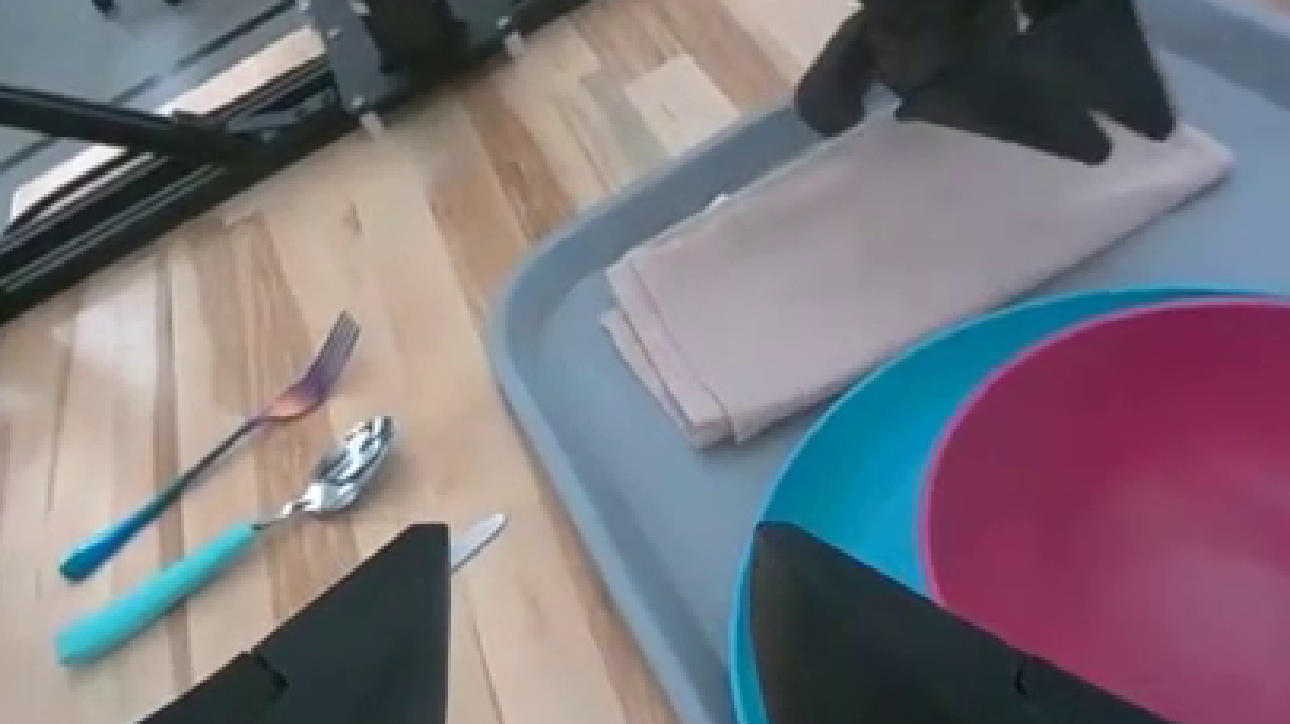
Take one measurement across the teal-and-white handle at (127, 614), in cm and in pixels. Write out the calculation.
Physical size ≈ 10.8 cm
Opposite edges: (58, 657), (252, 540)
Apparent size = √((252 − 58)² + (657 − 540)²) = 227 px
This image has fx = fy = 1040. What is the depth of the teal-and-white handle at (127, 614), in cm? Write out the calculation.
Distance = focal length × physical size / apparent size = 1040 × 10.8 / 227 = 49.5 cm
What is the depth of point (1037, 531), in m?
0.320
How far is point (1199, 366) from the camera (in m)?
0.301
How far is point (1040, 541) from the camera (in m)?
0.320
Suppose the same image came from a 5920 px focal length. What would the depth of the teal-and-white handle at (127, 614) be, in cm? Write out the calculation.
Distance = focal length × physical size / apparent size = 5920 × 10.8 / 227 = 281.7 cm
